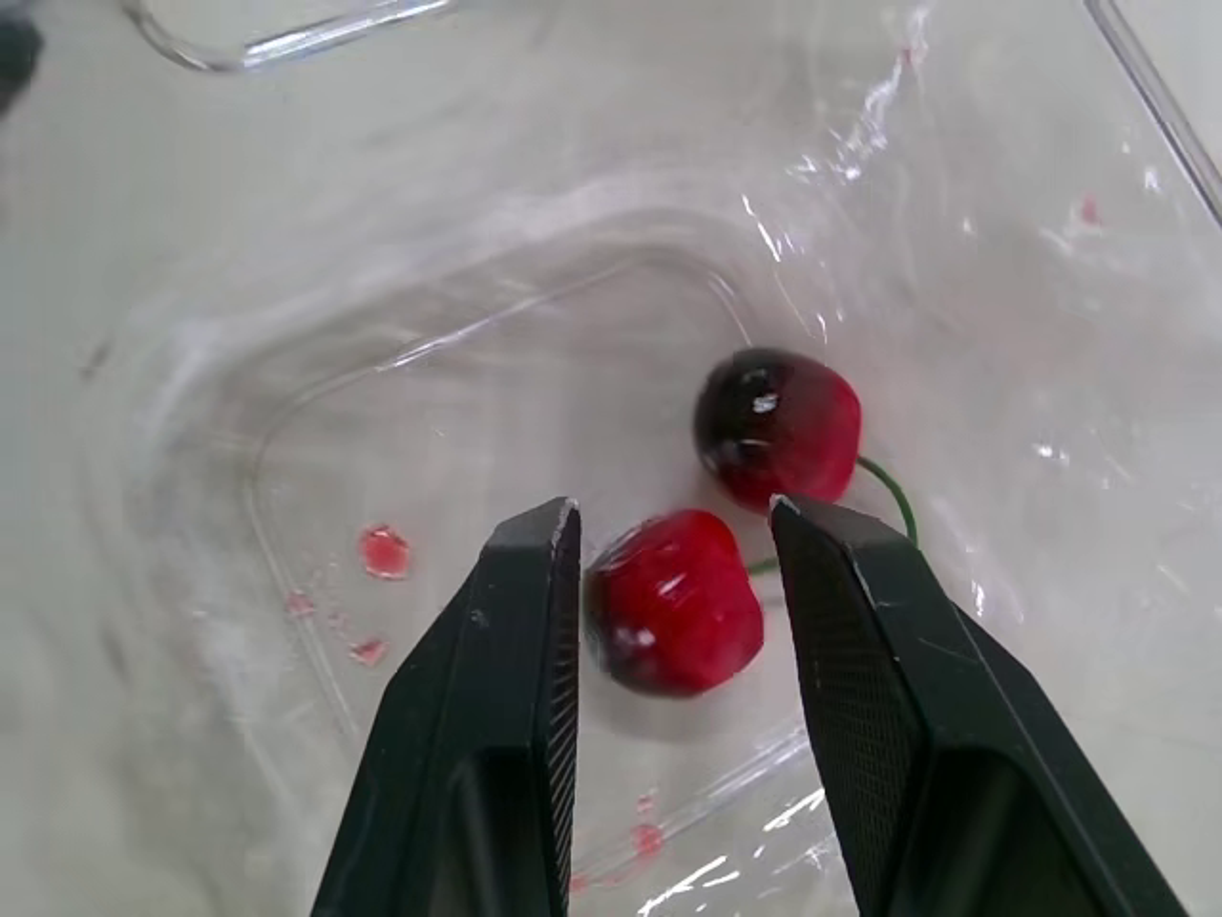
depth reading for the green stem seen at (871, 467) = 15 centimeters
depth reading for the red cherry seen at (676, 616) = 11 centimeters
